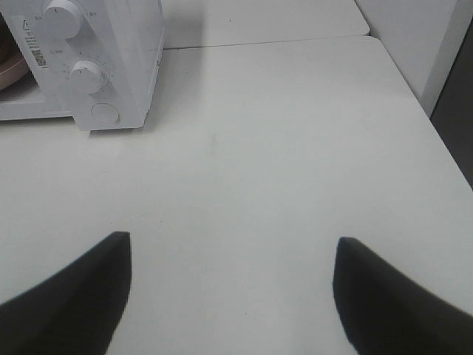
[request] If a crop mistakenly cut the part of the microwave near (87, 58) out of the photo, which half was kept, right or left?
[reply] Right
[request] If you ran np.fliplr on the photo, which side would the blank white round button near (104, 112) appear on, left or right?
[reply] Right
